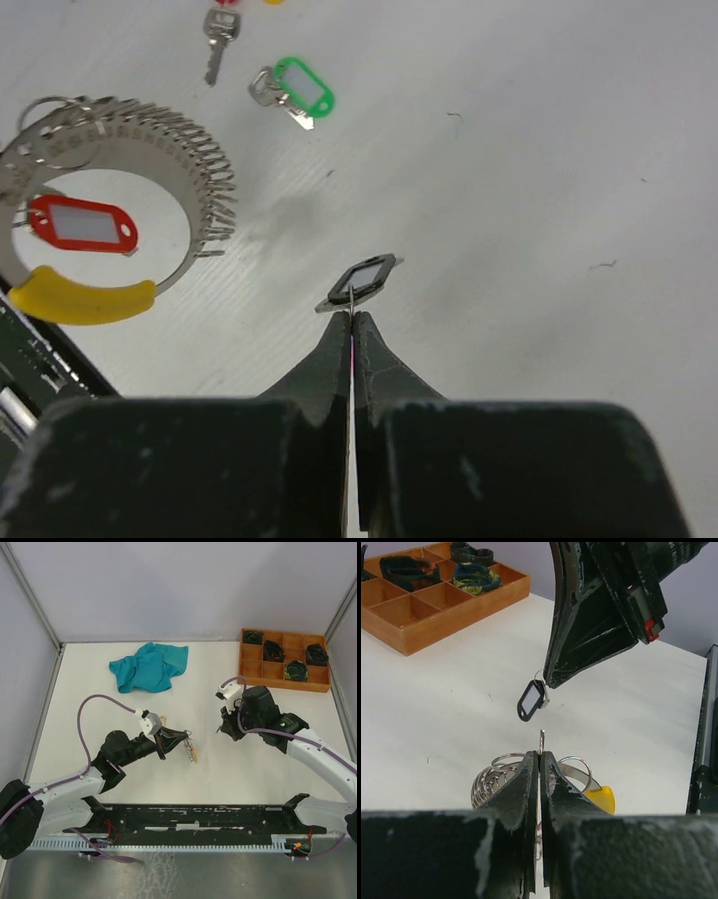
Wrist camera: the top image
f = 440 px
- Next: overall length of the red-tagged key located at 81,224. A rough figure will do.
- 5 cm
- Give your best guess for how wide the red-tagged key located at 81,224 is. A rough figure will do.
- 2 cm
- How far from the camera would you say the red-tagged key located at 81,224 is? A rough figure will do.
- 16 cm
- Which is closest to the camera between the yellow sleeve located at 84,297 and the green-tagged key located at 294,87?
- The yellow sleeve
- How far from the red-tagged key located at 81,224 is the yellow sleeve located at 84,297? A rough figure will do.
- 3 cm
